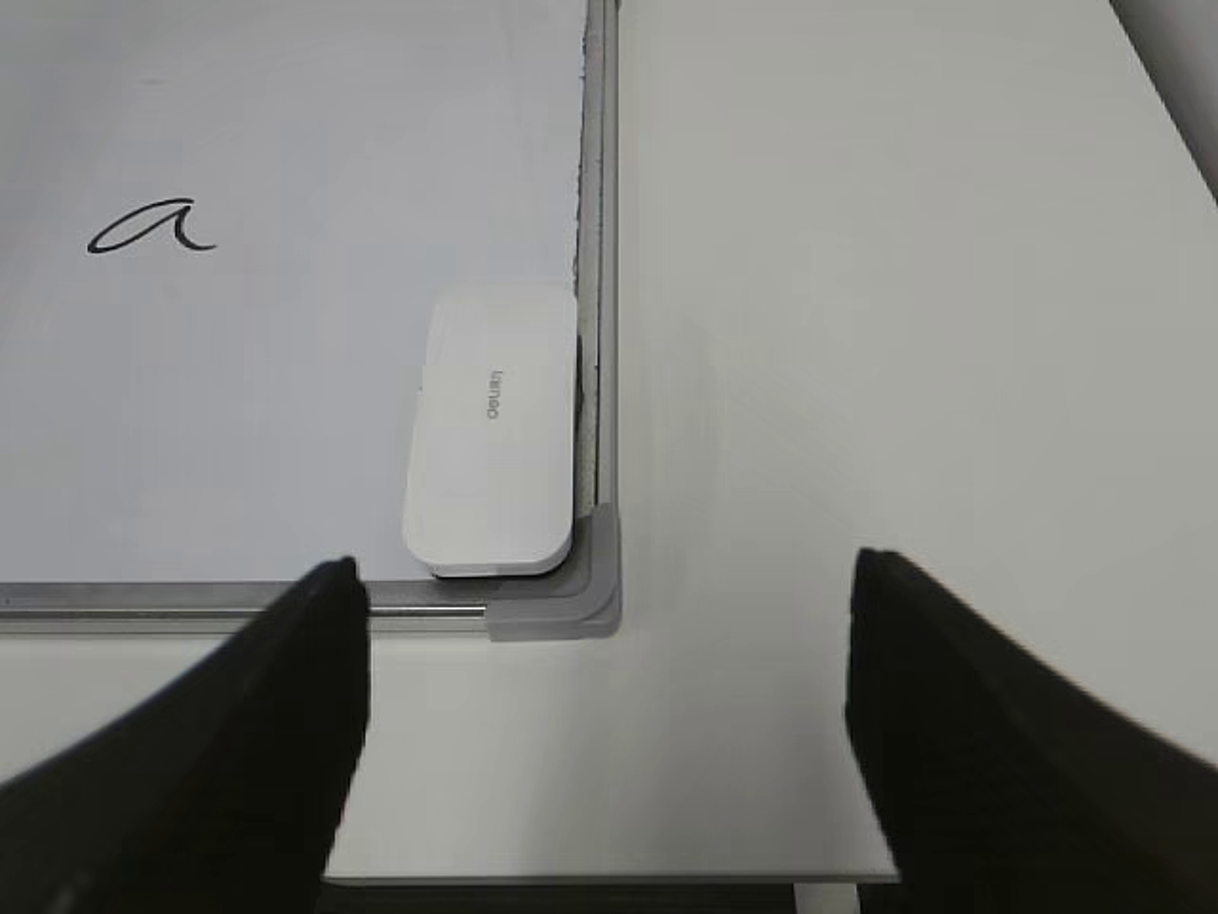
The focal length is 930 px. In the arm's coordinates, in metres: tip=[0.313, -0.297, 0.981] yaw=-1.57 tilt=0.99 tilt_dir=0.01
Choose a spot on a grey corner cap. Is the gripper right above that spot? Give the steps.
Grey corner cap: pixel (581, 608)
Where the gripper would land: (603, 849)
Error right in the picture ≈ -0.007 m
Error up in the picture ≈ 0.075 m
Picture right, in the arm's axes = (cos(yaw), sin(yaw)) = (cos(-1.57), sin(-1.57)) = (0.001, -1.000)
Picture up, in the arm's axes = (-sin(yaw), cos(yaw)) = (1.000, 0.001)
Move = error right · picture right + error up · picture up = -0.007 · (0.001, -1.000) + 0.075 · (1.000, 0.001) = (0.075, 0.007) m
New position = tip + move = (0.313, -0.297) + (0.075, 0.007) = (0.388, -0.290) m
Length of the move = √(0.075² + 0.007²) = 0.075 m
Lined up (within 0.02 m)? 0.075 ≥ 0.02, so no
